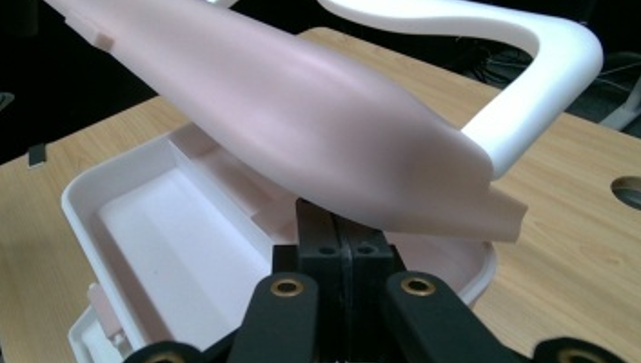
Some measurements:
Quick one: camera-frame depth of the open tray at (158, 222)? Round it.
About 0.24 m
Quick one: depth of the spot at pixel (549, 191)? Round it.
About 0.39 m
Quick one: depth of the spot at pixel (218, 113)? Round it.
About 0.09 m
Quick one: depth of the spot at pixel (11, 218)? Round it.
About 0.40 m
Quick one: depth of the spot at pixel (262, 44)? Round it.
About 0.08 m
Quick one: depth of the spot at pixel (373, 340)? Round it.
About 0.08 m
